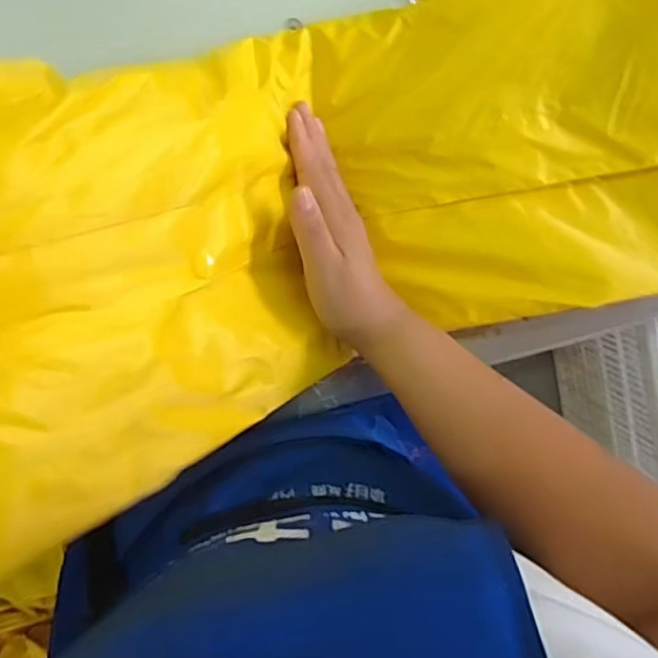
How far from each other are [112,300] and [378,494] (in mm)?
221

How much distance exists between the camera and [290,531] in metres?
0.300

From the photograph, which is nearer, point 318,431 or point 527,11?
point 527,11

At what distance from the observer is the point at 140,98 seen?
0.951ft

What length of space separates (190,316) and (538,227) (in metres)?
0.263

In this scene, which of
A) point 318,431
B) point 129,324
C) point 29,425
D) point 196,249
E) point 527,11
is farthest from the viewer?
point 318,431

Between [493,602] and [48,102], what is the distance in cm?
26.2

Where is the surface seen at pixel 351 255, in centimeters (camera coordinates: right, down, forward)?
(1.3, -4.7, 37.4)

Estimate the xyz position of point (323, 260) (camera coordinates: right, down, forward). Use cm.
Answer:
(-0.4, -4.3, 36.7)

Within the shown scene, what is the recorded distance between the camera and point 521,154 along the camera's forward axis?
0.431 metres

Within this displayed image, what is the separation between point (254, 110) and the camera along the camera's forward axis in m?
0.351

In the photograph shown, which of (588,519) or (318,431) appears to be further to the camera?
(318,431)

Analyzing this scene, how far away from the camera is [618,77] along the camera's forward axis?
1.383 feet

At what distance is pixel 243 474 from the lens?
44.1 centimetres

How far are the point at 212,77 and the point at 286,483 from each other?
10.53 inches

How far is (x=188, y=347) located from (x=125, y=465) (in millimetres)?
66

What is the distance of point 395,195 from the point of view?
0.439m

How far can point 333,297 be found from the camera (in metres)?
0.372

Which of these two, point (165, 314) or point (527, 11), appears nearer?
point (165, 314)

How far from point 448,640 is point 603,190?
36.5 centimetres

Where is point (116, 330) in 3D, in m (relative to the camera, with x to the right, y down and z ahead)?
(-0.104, 0.000, 0.288)

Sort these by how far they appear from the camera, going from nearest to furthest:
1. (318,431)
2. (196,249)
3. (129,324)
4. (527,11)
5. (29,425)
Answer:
(29,425), (129,324), (196,249), (527,11), (318,431)

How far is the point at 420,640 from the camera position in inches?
8.33
